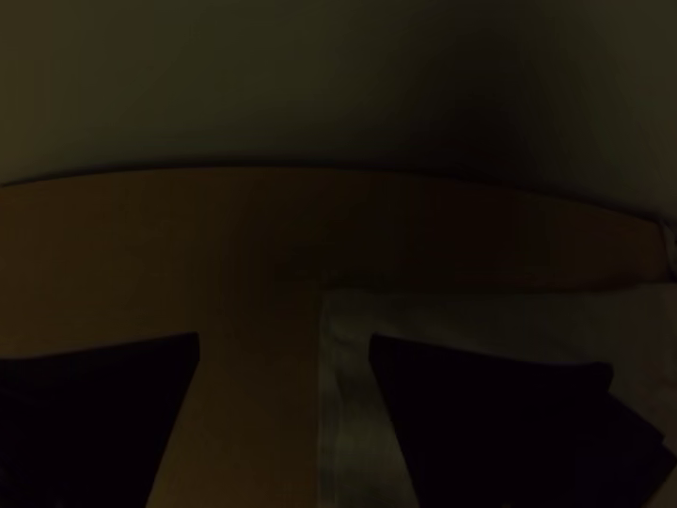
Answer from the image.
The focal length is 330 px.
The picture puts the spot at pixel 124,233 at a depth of 15.6cm.
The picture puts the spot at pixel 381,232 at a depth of 17.3cm.
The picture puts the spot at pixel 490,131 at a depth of 19.6cm.
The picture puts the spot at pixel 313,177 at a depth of 18.5cm.
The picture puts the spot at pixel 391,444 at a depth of 12.8cm.
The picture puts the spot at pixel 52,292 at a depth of 13.5cm.
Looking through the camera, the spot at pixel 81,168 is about 18.7cm away.
